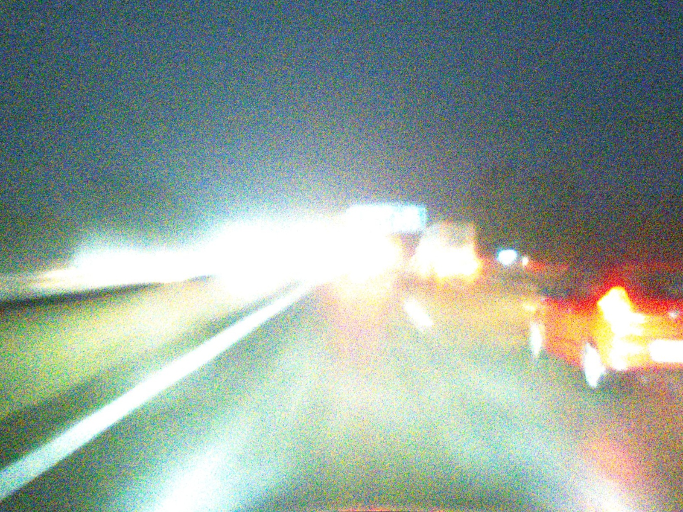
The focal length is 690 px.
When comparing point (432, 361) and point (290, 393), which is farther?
point (432, 361)

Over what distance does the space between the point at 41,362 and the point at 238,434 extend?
289 centimetres

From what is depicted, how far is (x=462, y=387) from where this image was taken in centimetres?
787

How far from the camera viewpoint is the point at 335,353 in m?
10.7

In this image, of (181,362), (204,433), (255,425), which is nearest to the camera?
(204,433)

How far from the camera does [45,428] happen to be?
242 inches

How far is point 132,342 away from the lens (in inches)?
401

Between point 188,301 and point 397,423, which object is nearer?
point 397,423

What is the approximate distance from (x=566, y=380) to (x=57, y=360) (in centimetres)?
608

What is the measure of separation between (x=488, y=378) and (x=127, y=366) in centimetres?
485

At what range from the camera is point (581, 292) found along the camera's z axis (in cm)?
834

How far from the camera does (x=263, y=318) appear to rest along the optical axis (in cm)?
1647

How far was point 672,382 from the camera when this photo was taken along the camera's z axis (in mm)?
6174

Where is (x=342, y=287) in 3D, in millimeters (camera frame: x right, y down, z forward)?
(49, 1434, 32809)

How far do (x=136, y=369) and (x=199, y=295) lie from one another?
5635mm

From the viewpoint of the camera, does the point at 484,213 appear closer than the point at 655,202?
No

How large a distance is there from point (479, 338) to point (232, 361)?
492cm

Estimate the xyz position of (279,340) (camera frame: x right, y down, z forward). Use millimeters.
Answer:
(-1075, 1406, 12139)

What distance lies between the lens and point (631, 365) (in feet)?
22.2

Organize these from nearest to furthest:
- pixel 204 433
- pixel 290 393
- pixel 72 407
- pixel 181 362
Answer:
pixel 204 433 < pixel 72 407 < pixel 290 393 < pixel 181 362

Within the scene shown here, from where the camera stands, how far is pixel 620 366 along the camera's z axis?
23.2ft

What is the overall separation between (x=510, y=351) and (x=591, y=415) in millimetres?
4509

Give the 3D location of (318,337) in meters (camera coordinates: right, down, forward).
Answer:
(-0.41, 1.41, 12.59)
